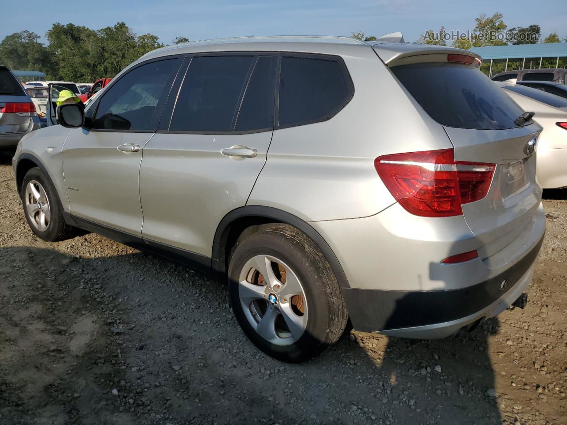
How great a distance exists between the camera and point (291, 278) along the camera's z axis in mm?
2617

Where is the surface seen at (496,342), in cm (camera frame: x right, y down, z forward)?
(142, 86, 309)

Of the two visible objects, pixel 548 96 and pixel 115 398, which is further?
pixel 548 96

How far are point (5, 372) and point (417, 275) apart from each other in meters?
2.40

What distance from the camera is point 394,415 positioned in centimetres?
246

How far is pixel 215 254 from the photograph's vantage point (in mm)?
3033

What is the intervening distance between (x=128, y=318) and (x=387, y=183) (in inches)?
87.5

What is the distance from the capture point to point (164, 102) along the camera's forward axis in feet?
11.2

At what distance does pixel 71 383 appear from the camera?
105 inches

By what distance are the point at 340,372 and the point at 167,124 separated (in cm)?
204

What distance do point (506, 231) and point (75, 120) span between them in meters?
3.30

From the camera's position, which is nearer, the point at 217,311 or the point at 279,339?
the point at 279,339

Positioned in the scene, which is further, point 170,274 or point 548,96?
point 548,96

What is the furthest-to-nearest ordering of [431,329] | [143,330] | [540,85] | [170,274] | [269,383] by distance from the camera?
[540,85], [170,274], [143,330], [269,383], [431,329]

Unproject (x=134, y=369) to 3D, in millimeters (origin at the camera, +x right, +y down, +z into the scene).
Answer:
(-898, 949, 2814)

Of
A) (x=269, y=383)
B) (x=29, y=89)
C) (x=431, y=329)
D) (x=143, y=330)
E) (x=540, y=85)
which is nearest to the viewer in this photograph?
(x=431, y=329)

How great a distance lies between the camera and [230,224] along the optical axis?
288 cm

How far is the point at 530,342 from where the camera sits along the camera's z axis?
3.09m

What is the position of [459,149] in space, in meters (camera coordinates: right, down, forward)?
(0.82, -0.29, 2.17)

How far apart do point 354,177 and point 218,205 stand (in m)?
0.96

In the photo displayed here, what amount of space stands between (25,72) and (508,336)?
70193 mm

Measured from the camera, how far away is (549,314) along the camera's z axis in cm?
346

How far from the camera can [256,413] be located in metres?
2.49
